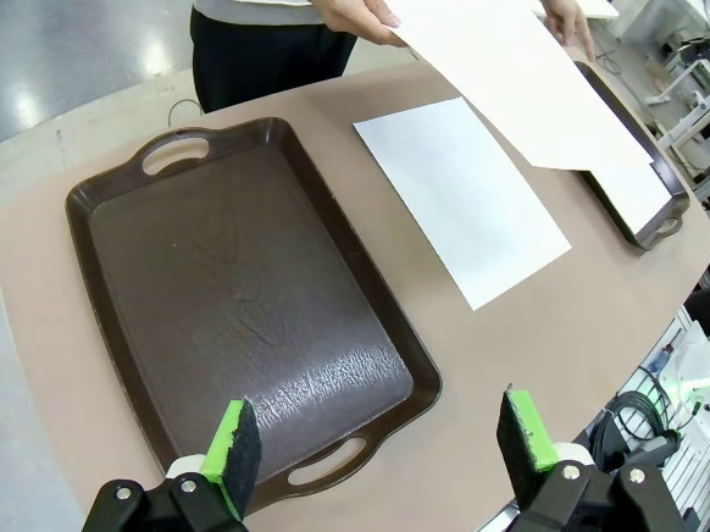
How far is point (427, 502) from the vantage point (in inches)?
16.35

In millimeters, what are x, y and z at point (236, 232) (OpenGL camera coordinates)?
(-132, 37, -477)

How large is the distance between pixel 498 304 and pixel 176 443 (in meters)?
0.40

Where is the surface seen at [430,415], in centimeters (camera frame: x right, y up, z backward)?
(8.1, -16.2, -45.5)

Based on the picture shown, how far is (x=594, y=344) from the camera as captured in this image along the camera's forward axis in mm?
545

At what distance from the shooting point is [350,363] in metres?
0.45

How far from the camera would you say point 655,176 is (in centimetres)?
74.1

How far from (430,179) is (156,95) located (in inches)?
57.00

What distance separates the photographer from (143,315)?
16.43 inches

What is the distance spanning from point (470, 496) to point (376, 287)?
0.26m

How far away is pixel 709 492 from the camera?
2.156 ft

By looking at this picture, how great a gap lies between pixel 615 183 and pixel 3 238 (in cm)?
94.0

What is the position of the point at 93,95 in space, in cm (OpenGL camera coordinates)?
(-105.2, 68.4, -146.1)

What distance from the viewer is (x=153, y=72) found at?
5.161ft

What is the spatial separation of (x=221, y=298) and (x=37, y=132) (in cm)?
154.2

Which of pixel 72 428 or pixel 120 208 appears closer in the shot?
pixel 72 428

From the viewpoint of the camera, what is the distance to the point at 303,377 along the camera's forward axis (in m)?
0.43

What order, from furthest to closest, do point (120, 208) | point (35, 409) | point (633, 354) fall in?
point (633, 354), point (120, 208), point (35, 409)

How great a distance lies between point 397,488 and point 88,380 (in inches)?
13.29

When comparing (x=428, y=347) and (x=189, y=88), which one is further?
(x=189, y=88)

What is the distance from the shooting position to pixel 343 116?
0.59 meters

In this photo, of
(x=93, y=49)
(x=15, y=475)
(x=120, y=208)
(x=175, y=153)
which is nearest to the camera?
(x=120, y=208)

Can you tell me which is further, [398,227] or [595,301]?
[595,301]
